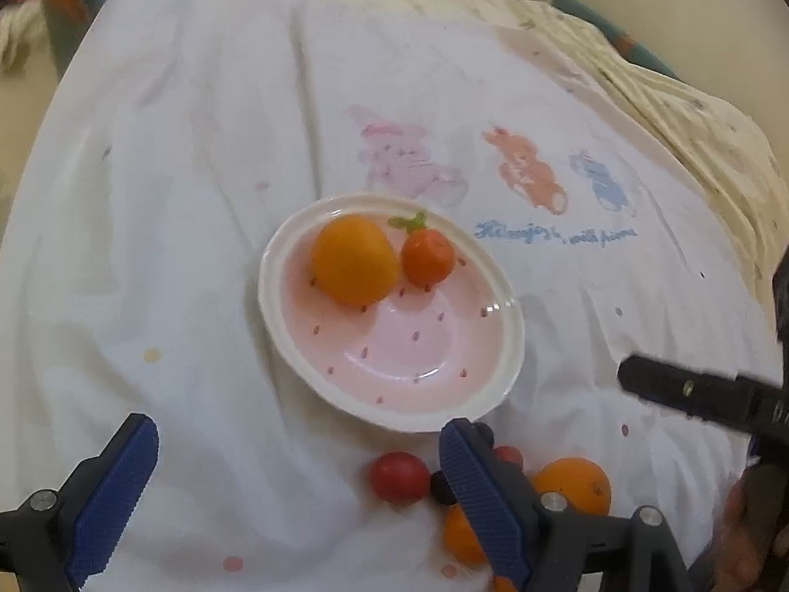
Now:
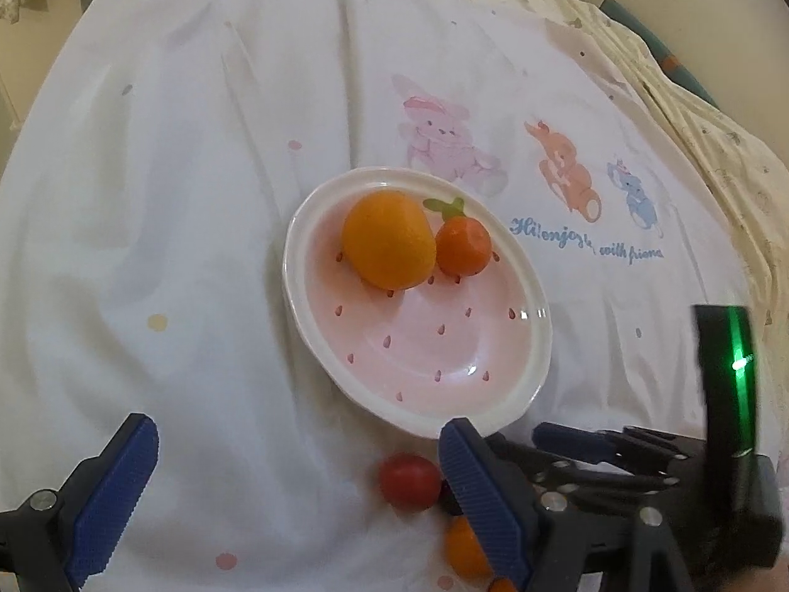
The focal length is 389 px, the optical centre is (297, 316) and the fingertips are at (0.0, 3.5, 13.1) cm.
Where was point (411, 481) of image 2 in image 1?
[402, 476]
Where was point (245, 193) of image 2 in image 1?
[221, 235]
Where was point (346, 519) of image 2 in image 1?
[343, 517]
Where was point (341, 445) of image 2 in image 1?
[330, 449]
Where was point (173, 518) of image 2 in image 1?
[177, 526]
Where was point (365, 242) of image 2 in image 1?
[333, 266]
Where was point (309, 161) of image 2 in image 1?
[276, 199]
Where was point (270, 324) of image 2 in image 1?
[253, 349]
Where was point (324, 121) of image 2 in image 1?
[288, 160]
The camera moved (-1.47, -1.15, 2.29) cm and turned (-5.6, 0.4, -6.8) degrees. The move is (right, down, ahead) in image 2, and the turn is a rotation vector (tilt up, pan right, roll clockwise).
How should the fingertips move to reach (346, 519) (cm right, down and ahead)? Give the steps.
Same point in image 1: (343, 517)
Lens distortion: large, but it mostly cancels out here
Without the rotation = (343, 517) rotated by (5.6, -0.4, 6.8) degrees = (317, 475)
Disparity in y = 475 − 519 = -44 px
Pixels from centre = 475 − 316 = 159 px
Depth = (focal length × move down − pixels from centre × move ahead) ÷ disparity = (389 × (-1.15) − 159 × 2.29) ÷ (-44) = (-447.35 − 364.11) ÷ (-44) = -811.46 ÷ (-44) = 18.4 cm
Right of the camera ≈ 2.6 cm
Down from the camera ≈ 10.7 cm
Offset = (right, down, depth) − fingertips = (2.6, 10.7, 18.4) − (0.0, 3.5, 13.1) = (2.6, 7.2, 5.3) cm
Between the fingers? no
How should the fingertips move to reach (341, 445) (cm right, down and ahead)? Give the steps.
Same point in image 1: (330, 449)
Lens distortion: small
Without the rotation = (330, 449) rotated by (5.6, -0.4, 6.8) degrees = (313, 411)
Disparity in y = 411 − 445 = -34 px
Pixels from centre = 411 − 316 = 95 px
Depth = (focal length × move down − pixels from centre × move ahead) ÷ disparity = (389 × (-1.15) − 95 × 2.29) ÷ (-34) = (-447.35 − 217.55) ÷ (-34) = -664.9 ÷ (-34) = 19.6 cm
Right of the camera ≈ 2.4 cm
Down from the camera ≈ 6.8 cm
Offset = (right, down, depth) − fingertips = (2.4, 6.8, 19.6) − (0.0, 3.5, 13.1) = (2.4, 3.3, 6.5) cm
Between the fingers? no
